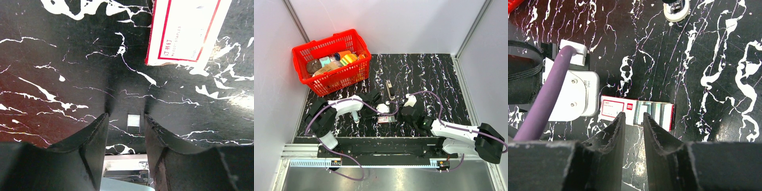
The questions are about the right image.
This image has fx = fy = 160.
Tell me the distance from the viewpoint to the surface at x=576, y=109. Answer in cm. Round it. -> 13cm
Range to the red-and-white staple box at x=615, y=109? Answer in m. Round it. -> 0.25m
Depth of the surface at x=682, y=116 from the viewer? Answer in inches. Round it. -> 9in
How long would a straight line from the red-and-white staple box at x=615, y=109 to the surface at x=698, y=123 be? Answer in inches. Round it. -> 5in
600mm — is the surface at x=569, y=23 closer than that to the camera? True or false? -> true
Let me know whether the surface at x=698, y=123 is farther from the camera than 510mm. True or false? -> false
